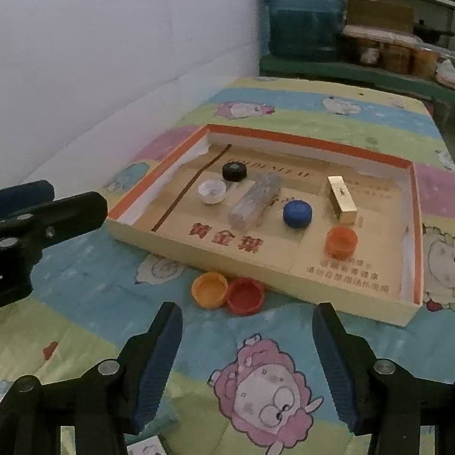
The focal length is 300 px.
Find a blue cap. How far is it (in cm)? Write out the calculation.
Location: (296, 213)
Edges: (282, 214), (312, 214)
Apparent size = 312 - 282 = 30 px
True size ≈ 3.0 cm
Distance = focal length · true size / apparent size = 300 · 3.0 / 30 = 30.0 cm
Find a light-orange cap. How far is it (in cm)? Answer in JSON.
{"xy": [211, 289], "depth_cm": 24.8}
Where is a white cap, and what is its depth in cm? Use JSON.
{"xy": [212, 191], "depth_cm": 34.1}
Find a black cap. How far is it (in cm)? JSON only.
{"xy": [234, 171], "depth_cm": 35.1}
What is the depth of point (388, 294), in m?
0.240
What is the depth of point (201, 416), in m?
0.175
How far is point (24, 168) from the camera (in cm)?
26.0
